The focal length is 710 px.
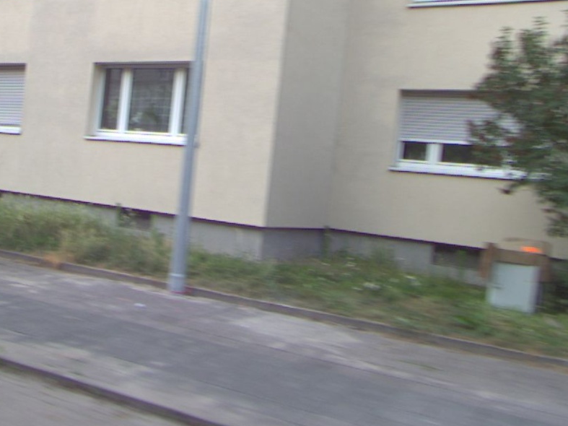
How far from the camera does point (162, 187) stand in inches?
478

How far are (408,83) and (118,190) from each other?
5433 millimetres

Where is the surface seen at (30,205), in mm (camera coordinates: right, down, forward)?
(-4666, -127, 12619)

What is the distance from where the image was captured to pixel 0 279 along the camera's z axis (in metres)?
8.36

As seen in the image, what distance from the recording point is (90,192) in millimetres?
12860

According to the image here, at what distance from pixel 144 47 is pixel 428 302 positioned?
649 cm

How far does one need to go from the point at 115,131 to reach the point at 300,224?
3.77 metres

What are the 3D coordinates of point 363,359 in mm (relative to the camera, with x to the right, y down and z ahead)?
(695, 1284, 6770)

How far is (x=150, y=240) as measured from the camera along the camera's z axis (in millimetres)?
10742

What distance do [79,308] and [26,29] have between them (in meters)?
8.48

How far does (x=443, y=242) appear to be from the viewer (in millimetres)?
12699

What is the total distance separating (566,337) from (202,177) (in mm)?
5908

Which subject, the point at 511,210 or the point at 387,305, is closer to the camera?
the point at 387,305

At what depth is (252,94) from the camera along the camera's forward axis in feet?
37.5

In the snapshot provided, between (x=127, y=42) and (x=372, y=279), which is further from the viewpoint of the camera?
(x=127, y=42)

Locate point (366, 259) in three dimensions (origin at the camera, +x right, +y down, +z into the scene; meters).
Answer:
(1.26, 0.71, 11.76)

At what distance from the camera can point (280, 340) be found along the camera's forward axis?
7092 millimetres

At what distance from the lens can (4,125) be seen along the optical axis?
14236 mm

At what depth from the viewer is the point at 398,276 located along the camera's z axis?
10.6 metres

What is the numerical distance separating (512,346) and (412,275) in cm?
318

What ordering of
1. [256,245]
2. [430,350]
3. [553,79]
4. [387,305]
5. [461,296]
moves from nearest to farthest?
[430,350] → [387,305] → [553,79] → [461,296] → [256,245]

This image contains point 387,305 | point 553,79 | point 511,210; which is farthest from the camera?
point 511,210

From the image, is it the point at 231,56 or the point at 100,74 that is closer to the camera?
the point at 231,56
